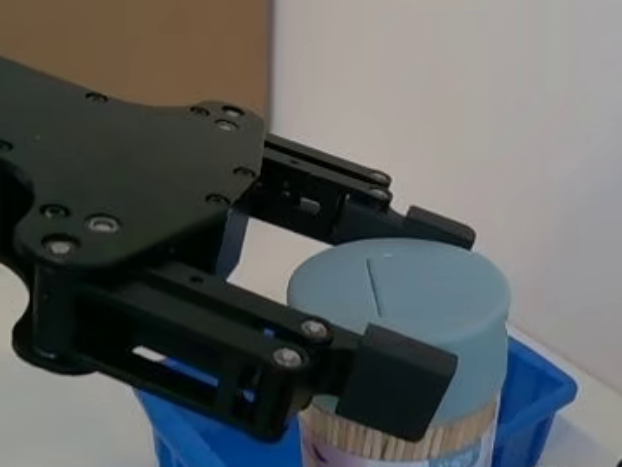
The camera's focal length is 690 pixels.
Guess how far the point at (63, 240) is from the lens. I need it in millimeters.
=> 140 mm from the camera.
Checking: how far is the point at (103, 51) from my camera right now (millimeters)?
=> Close to 736 mm.
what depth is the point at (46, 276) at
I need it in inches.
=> The camera is 5.2 in from the point at (46, 276).
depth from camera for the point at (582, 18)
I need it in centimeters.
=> About 50.3 cm.
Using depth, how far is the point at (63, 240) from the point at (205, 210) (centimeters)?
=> Around 3.1 cm.
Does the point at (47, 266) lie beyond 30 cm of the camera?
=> no
